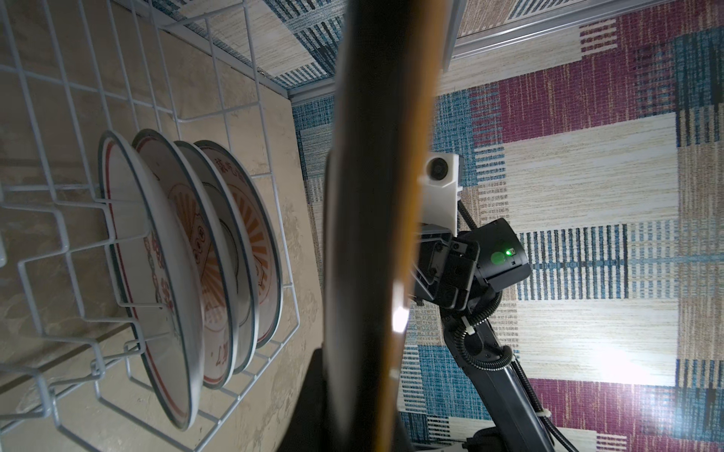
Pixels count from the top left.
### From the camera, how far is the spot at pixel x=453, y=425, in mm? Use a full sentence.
The distance from the camera to the spot at pixel x=453, y=425 is 734 mm.

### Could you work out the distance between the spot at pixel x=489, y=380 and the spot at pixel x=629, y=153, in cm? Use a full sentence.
Going straight from the spot at pixel x=489, y=380 to the spot at pixel x=629, y=153 covers 55.9 cm.

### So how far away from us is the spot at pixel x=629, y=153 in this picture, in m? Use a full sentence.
The spot at pixel x=629, y=153 sits 0.530 m from the camera.

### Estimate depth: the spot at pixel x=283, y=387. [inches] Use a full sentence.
The estimated depth of the spot at pixel x=283, y=387 from the camera is 19.7 in.

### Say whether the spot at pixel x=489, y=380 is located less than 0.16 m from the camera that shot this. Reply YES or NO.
NO

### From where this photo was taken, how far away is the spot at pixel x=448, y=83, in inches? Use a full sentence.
Along the camera's viewing axis, the spot at pixel x=448, y=83 is 23.9 in out.

